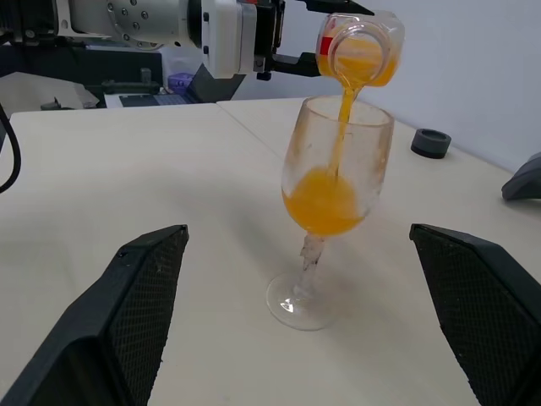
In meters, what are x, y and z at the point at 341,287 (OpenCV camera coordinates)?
(0.071, 0.079, 0.320)

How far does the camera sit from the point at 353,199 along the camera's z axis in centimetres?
22.8

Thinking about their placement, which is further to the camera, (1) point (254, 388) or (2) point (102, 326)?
(1) point (254, 388)

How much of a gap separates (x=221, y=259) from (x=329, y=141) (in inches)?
7.03

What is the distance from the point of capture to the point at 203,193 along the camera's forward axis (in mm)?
436

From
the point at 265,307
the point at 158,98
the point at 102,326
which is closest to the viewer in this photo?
the point at 102,326

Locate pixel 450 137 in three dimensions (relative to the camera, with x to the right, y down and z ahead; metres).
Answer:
(0.362, -0.134, 0.648)

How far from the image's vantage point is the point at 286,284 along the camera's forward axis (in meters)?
0.315

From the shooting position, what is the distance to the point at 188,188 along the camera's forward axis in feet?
1.451

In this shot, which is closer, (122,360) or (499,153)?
(122,360)

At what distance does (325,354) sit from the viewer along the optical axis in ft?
0.846

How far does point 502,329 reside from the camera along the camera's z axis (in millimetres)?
65

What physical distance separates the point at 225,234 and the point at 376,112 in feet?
0.682

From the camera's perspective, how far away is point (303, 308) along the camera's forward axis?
0.293 metres

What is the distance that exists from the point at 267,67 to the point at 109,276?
0.236 meters

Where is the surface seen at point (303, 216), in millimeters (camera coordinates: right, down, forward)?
(27, 8, 243)

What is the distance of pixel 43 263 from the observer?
0.999 ft

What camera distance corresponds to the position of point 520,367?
6.0cm

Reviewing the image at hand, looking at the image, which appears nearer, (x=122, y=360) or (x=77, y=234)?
(x=122, y=360)

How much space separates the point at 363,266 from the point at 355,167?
0.538 feet

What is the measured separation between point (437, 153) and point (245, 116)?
1.299 feet

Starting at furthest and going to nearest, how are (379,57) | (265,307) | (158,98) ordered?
(158,98)
(265,307)
(379,57)

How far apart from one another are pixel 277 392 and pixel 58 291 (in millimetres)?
200
